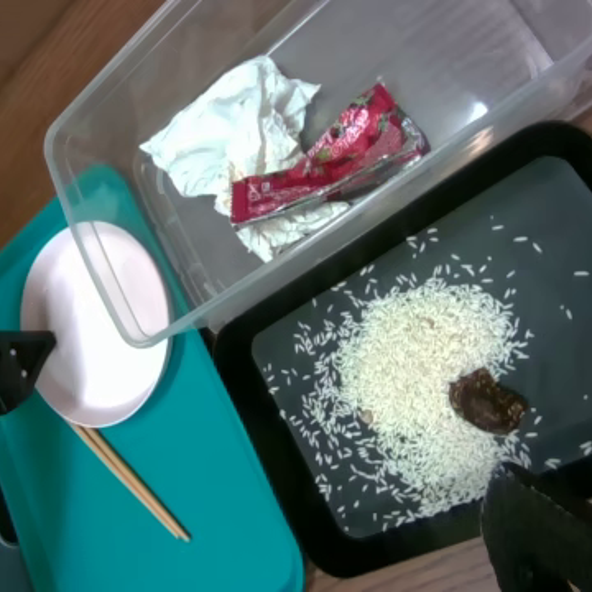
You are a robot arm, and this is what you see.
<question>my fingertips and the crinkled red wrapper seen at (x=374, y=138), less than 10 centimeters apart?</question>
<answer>no</answer>
